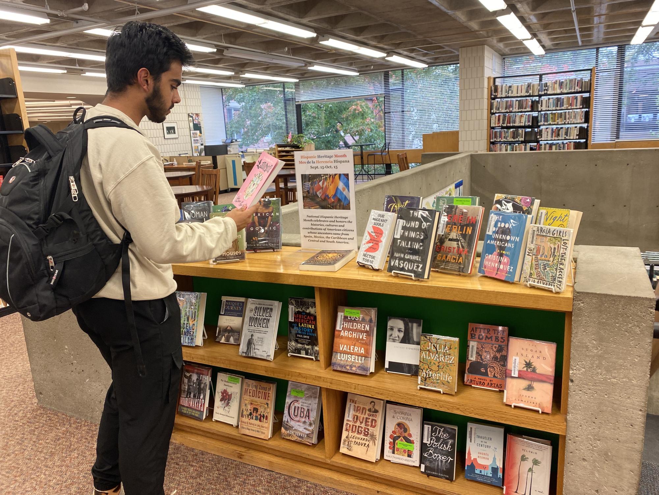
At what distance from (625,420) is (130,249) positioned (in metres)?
1.50

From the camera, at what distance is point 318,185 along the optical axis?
1.91 meters

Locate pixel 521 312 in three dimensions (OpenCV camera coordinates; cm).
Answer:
(70, 24, 172)

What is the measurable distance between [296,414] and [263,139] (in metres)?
15.6

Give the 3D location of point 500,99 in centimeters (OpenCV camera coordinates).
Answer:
(342, -295, 940)

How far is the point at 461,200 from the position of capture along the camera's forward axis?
1835 mm

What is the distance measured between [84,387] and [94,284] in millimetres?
1591

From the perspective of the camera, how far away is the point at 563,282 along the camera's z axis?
1.38m

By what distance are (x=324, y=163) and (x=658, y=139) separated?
446 inches

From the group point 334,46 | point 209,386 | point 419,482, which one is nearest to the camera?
point 419,482

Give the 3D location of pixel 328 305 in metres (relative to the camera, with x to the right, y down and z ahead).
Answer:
(0.00, 0.23, 1.88)

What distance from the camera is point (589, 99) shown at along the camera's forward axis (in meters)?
8.59

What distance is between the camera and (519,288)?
1.46 metres

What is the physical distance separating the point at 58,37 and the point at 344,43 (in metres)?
4.78

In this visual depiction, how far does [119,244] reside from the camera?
1.31m

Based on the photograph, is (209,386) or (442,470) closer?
(442,470)

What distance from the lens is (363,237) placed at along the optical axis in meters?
1.83

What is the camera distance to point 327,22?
7.88 m

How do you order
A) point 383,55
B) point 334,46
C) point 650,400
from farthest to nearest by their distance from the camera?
point 383,55 > point 334,46 > point 650,400

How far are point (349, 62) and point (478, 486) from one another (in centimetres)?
1228

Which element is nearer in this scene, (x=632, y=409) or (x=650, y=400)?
(x=632, y=409)

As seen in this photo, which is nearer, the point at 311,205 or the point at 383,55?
the point at 311,205

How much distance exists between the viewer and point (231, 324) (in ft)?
7.18
